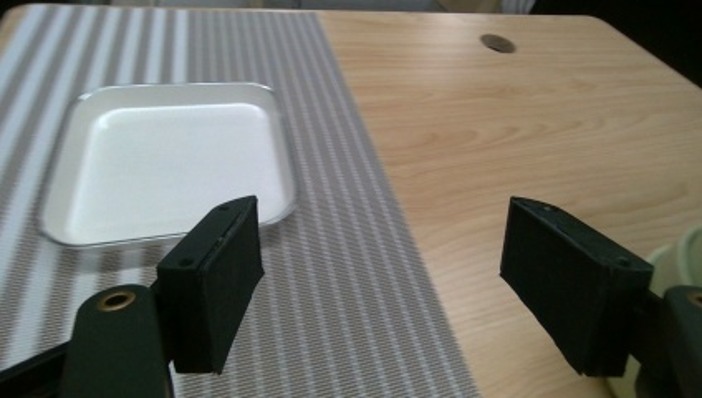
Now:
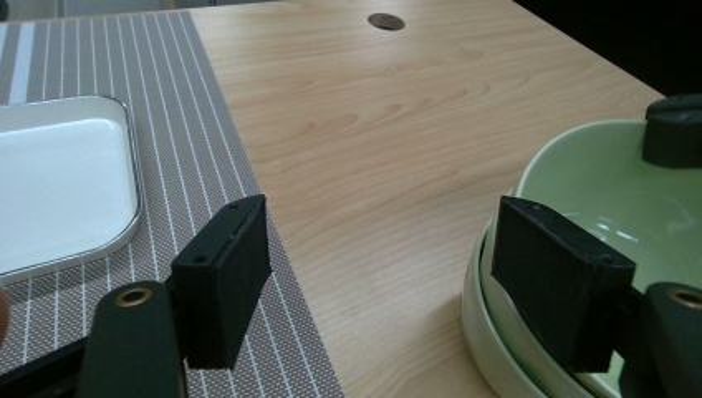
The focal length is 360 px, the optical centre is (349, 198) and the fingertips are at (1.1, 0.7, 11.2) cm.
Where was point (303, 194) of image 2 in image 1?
[432, 201]
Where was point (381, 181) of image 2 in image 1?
[503, 200]
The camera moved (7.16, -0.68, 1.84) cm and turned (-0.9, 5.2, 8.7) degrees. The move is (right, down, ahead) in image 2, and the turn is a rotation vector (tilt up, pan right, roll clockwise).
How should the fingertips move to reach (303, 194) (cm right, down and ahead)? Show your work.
In image 1: (432, 201)
Lens distortion: small
Without the rotation = (432, 201) rotated by (0.9, -5.2, -8.7) degrees = (397, 185)
Parallax in x = 397 - 303 = 94 px
Pixels from centre = 397 - 349 = 48 px
Depth = (focal length * move right - pixels from centre * move ahead) / parallax = (360 * 7.16 - 48 * 1.84) / 94 = (2577.6 - 88.32) / 94 = 2489.28 / 94 = 26.5 cm
Right of the camera = (x - centre x) * depth / focal length = (303 - 349) * 26.5 / 360 = -3.4 cm
Down from the camera = (y - centre y) * depth / focal length = (194 - 198) * 26.5 / 360 = -0.3 cm
From the fingertips = (right, down, depth) - fingertips = (-3.4, -0.3, 26.5) - (1.1, 0.7, 11.2) = (-4.5, -1.0, 15.3) cm
Would closing now pinch that exact spot? no
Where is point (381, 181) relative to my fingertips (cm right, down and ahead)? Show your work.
In image 1: (503, 200)
Lens distortion: small
Without the rotation = (503, 200) rotated by (0.9, -5.2, -8.7) degrees = (464, 174)
Parallax in x = 464 - 381 = 83 px
Pixels from centre = 464 - 349 = 115 px
Depth = (focal length * move right - pixels from centre * move ahead) / parallax = (360 * 7.16 - 115 * 1.84) / 83 = (2577.6 - 211.6) / 83 = 2366 / 83 = 28.5 cm
Right of the camera = (x - centre x) * depth / focal length = (381 - 349) * 28.5 / 360 = 2.5 cm
Down from the camera = (y - centre y) * depth / focal length = (181 - 198) * 28.5 / 360 = -1.3 cm
From the fingertips = (right, down, depth) - fingertips = (2.5, -1.3, 28.5) - (1.1, 0.7, 11.2) = (1.4, -2.0, 17.3) cm
Would closing now pinch that exact spot? no
